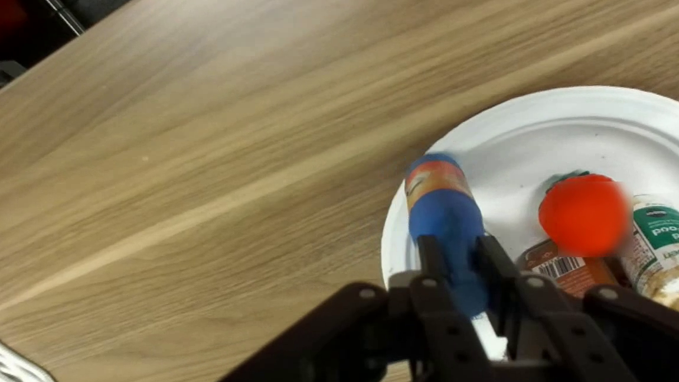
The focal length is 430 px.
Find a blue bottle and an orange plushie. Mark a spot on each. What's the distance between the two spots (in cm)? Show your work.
Blue bottle: at (444, 210), depth ≈ 18.2 cm
Orange plushie: at (583, 210), depth ≈ 22.7 cm
Difference in the image plane ≈ 7.9 cm
Depth difference = 22.7 − 18.2 = 4.5 cm
Straight-line distance = √(difference in the image plane² + depth difference²) = √(7.9² + 4.5²) = 9.1 cm
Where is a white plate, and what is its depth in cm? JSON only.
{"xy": [620, 132], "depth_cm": 23.6}
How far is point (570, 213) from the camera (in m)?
0.230
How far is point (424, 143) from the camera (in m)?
0.258
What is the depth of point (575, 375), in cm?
8.4
